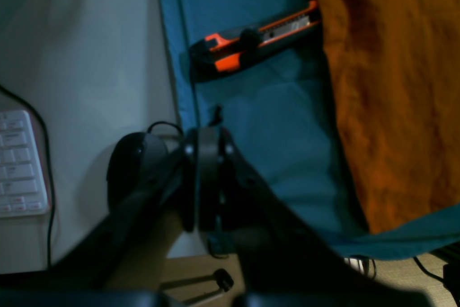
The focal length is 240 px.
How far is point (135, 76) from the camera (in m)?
0.272
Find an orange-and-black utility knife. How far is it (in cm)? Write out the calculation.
Location: (237, 47)
Endpoints: (192, 63), (320, 19)
Apparent size = √((320 − 192)² + (63 − 19)²) = 135 px
Real size ≈ 13.5 cm
Depth = focal length × real size ÷ apparent size = 240 × 13.5 ÷ 135 = 24.0 cm
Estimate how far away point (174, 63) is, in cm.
25.1
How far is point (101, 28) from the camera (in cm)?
27.1
